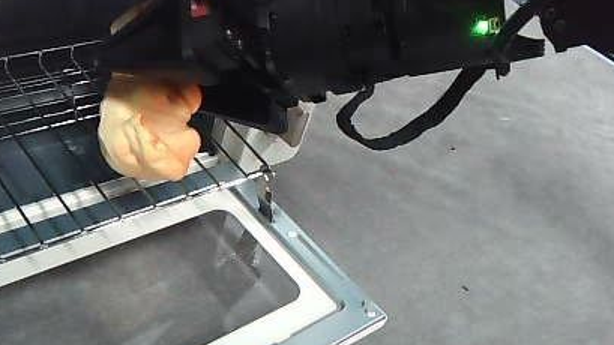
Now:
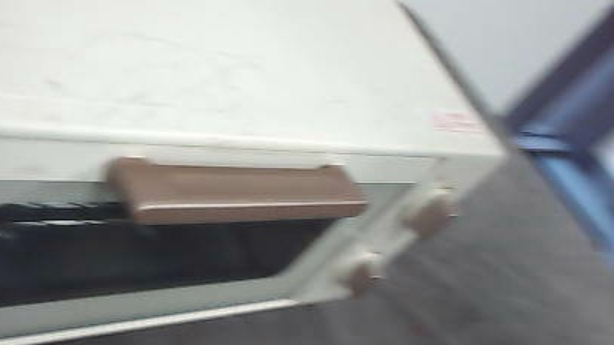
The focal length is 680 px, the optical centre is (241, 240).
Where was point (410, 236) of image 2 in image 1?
hidden
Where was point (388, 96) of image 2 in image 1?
out of view
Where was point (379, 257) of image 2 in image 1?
hidden
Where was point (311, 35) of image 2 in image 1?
out of view
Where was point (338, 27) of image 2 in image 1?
out of view
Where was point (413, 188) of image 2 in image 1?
out of view
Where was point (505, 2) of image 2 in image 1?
out of view
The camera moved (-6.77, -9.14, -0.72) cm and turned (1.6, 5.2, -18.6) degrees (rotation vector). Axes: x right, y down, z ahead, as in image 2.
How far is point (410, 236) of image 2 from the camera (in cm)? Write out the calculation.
Same point in image 1: hidden, so can't triangulate
Depth by eye: about 47.3 cm
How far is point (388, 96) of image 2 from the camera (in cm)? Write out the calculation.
Same point in image 1: out of view, so can't triangulate
Depth by eye: about 38.4 cm
